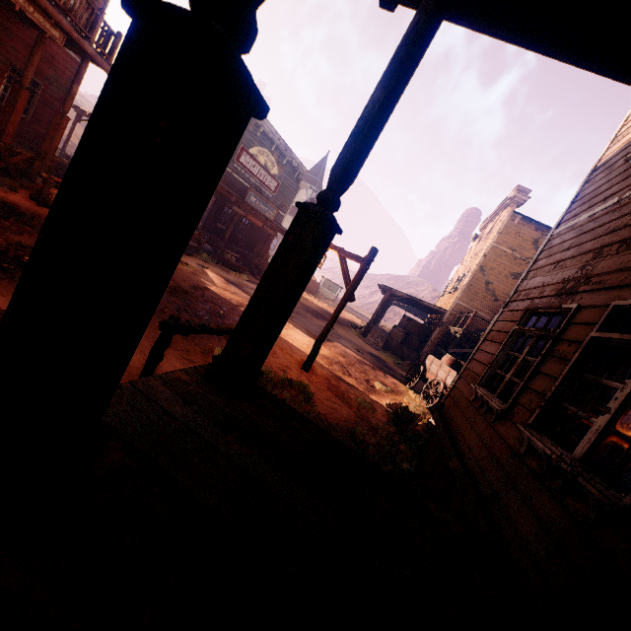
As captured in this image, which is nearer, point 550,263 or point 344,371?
point 550,263

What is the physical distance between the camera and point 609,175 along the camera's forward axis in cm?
492

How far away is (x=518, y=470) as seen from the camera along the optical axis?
2.97m

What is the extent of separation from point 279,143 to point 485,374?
845 inches

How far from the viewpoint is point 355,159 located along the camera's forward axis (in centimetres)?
245

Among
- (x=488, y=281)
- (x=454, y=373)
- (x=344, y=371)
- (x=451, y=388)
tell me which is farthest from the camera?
(x=488, y=281)

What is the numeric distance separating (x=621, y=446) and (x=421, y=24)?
7293 mm

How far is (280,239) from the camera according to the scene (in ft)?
163

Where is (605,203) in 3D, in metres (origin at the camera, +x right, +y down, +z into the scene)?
(4.10, -1.58, 4.45)

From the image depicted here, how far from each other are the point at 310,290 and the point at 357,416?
26.9 meters

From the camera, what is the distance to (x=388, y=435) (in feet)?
20.4

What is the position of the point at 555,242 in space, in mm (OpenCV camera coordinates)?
(4200, -1285, 5520)

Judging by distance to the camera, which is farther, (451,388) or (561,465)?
(451,388)

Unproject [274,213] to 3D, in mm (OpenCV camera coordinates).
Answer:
(-2861, -7136, 22062)

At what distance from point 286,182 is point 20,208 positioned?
19.0 m

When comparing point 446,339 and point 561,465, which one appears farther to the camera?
point 446,339

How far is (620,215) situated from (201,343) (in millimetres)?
6502

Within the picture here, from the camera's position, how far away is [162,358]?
396cm

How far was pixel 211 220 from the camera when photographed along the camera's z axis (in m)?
20.5

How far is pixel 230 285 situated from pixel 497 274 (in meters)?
15.7

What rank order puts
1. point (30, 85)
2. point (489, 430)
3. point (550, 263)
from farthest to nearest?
1. point (30, 85)
2. point (550, 263)
3. point (489, 430)

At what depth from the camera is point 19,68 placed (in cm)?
1134

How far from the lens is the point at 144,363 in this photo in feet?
14.1
